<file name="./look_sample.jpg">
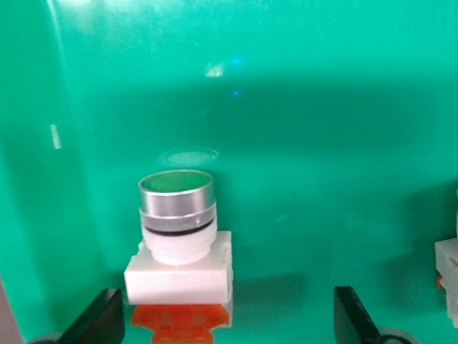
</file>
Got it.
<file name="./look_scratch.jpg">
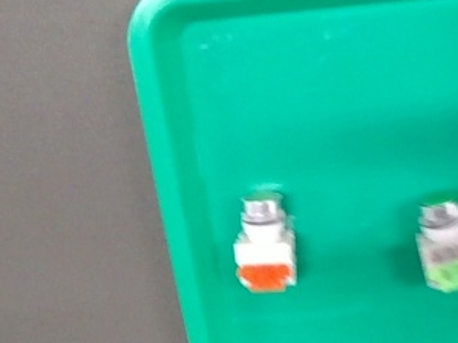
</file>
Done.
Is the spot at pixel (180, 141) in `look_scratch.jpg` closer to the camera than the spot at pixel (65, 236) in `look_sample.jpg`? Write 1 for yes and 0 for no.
0

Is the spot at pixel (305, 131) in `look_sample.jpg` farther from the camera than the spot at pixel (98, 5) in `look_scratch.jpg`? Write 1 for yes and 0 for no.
0

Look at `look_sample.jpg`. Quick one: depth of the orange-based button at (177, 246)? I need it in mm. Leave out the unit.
132

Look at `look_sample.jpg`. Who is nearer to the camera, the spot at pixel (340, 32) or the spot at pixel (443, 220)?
spot at pixel (340, 32)

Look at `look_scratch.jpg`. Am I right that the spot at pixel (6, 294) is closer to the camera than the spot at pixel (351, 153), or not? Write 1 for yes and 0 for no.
0

